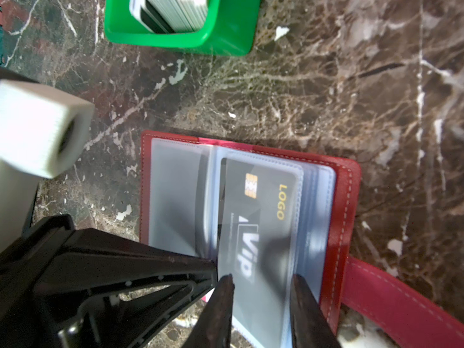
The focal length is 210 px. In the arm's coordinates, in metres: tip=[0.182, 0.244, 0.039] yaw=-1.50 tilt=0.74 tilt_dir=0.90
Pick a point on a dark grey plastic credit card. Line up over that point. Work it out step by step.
Dark grey plastic credit card: at (260, 210)
Going straight down, the gripper lands at: (268, 277)
Error right in the image ~ -0.004 m
Error up in the image ~ 0.029 m
Image right, in the arm's axes = (cos(yaw), sin(yaw)) = (cos(-1.50), sin(-1.50)) = (0.071, -0.997)
Image up, in the arm's axes = (-sin(yaw), cos(yaw)) = (0.997, 0.071)
Move = error right * image right + error up * image up = -0.004 * (0.071, -0.997) + 0.029 * (0.997, 0.071) = (0.029, 0.006) m
Target = tip + move = (0.182, 0.244) + (0.029, 0.006) = (0.211, 0.250) m
Distance to move = sqrt(0.029**2 + 0.006**2) = 0.030 m
Lined up already (within 0.02 m)? 0.030 >= 0.02, so no
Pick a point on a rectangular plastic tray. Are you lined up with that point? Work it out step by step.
Rectangular plastic tray: at (230, 16)
Going straight down, the gripper lands at: (268, 277)
Error right in the image ~ -0.014 m
Error up in the image ~ 0.116 m
Image right, in the arm's axes = (cos(yaw), sin(yaw)) = (cos(-1.50), sin(-1.50)) = (0.071, -0.997)
Image up, in the arm's axes = (-sin(yaw), cos(yaw)) = (0.997, 0.071)
Move = error right * image right + error up * image up = -0.014 * (0.071, -0.997) + 0.116 * (0.997, 0.071) = (0.115, 0.022) m
Target = tip + move = (0.182, 0.244) + (0.115, 0.022) = (0.297, 0.266) m
Distance to move = sqrt(0.115**2 + 0.022**2) = 0.117 m
Lined up (within 0.02 m)? 0.117 >= 0.02, so no
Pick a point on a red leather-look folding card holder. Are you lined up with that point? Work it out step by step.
Red leather-look folding card holder: at (343, 197)
Going straight down, the gripper lands at: (268, 277)
Error right in the image ~ 0.033 m
Error up in the image ~ 0.037 m
Image right, in the arm's axes = (cos(yaw), sin(yaw)) = (cos(-1.50), sin(-1.50)) = (0.071, -0.997)
Image up, in the arm's axes = (-sin(yaw), cos(yaw)) = (0.997, 0.071)
Move = error right * image right + error up * image up = 0.033 * (0.071, -0.997) + 0.037 * (0.997, 0.071) = (0.039, -0.030) m
Target = tip + move = (0.182, 0.244) + (0.039, -0.030) = (0.221, 0.214) m
Distance to move = sqrt(0.039**2 + (-0.030)**2) = 0.049 m
Lined up (within 0.02 m)? 0.049 >= 0.02, so no
